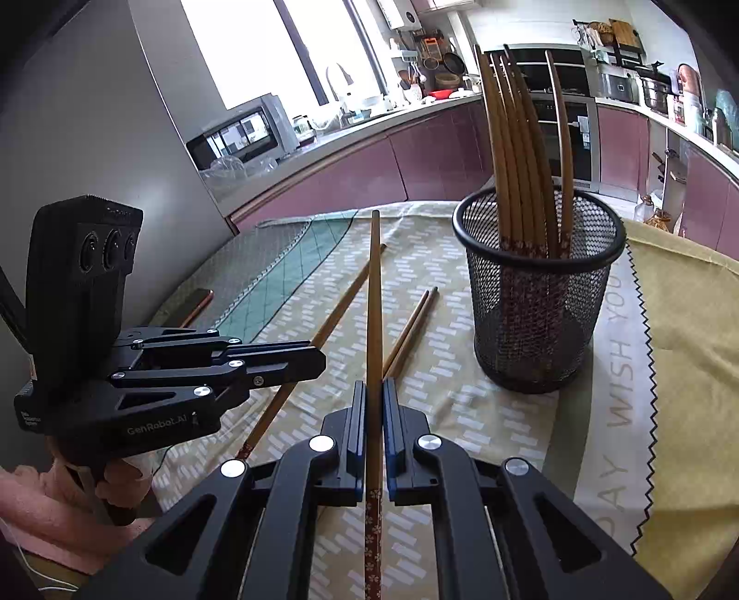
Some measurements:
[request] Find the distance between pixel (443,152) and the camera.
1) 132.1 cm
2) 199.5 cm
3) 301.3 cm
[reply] 1) 132.1 cm
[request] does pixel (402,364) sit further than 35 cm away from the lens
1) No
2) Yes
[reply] 1) No
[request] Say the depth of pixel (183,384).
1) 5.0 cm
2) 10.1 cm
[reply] 2) 10.1 cm
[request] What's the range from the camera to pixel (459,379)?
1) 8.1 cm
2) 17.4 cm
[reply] 2) 17.4 cm
